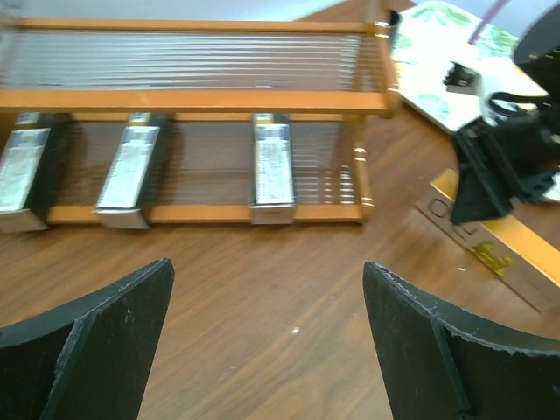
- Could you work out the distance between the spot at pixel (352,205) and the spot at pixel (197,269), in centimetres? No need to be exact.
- 20 centimetres
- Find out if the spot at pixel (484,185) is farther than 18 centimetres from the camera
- yes
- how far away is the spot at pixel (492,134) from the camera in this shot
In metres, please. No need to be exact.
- 0.32 metres
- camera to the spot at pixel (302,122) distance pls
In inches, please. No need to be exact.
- 20 inches
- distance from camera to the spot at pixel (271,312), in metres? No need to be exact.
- 0.37 metres
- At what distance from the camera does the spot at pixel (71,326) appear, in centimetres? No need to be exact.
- 8 centimetres
